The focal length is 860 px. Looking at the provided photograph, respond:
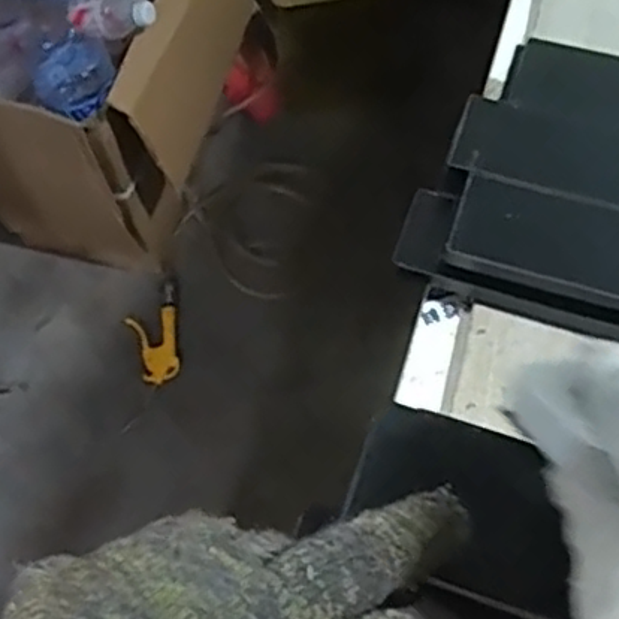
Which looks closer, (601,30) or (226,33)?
(601,30)

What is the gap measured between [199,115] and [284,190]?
0.306 m

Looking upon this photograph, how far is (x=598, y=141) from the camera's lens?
0.496 metres

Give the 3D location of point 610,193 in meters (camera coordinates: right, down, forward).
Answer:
(0.169, -0.065, 0.480)

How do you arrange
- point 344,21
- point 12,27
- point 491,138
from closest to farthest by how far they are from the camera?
point 491,138, point 12,27, point 344,21

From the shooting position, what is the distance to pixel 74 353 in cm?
149.4

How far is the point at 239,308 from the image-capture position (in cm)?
152.2

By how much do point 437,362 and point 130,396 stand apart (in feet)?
3.406

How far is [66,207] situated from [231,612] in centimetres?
131.9

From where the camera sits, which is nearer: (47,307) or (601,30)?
(601,30)

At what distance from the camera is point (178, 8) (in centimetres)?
121.4

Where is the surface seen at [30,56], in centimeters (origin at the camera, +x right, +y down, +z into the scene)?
(-40.4, -36.7, 122.6)

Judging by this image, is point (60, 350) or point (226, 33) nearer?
point (226, 33)

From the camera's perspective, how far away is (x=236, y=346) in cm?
147.7

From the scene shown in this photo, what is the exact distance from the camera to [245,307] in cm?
152.1

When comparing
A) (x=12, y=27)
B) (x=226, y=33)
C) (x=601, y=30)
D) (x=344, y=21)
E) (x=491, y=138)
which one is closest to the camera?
(x=491, y=138)

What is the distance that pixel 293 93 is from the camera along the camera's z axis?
156.9 centimetres

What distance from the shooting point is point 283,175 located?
1.597 metres

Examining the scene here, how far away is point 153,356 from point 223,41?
21.09 inches

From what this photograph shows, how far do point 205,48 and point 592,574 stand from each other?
3.907ft

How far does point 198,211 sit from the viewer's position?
1588mm

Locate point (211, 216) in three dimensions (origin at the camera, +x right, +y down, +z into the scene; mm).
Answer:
(-182, -174, 1592)

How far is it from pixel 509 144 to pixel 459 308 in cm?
10.0
